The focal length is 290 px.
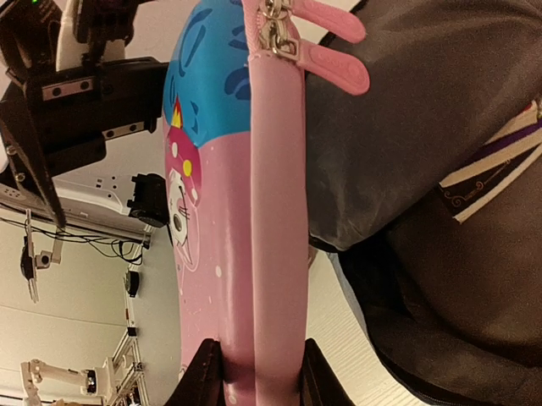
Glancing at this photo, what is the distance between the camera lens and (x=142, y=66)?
0.554ft

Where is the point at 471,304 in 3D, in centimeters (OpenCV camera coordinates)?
(16.6, 8.1, 18.5)

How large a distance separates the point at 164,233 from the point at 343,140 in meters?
0.62

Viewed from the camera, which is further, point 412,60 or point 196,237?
point 412,60

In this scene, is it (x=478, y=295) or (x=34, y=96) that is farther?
(x=478, y=295)

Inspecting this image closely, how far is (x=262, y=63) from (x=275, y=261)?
0.173 feet

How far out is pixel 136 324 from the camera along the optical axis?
76.5 cm

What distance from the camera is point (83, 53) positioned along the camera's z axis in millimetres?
143

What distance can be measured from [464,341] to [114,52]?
328 millimetres

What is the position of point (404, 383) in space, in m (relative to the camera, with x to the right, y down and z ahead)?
(0.096, 0.123, 0.158)

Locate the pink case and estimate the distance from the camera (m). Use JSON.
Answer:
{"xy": [254, 211], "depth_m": 0.073}

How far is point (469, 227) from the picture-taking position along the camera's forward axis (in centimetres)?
20.3

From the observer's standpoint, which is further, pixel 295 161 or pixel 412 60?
pixel 412 60

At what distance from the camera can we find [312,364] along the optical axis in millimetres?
73

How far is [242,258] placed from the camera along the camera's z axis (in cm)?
7.5

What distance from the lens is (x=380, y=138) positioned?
0.20m

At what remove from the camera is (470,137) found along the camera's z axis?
15.3cm

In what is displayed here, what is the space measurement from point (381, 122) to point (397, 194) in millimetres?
56
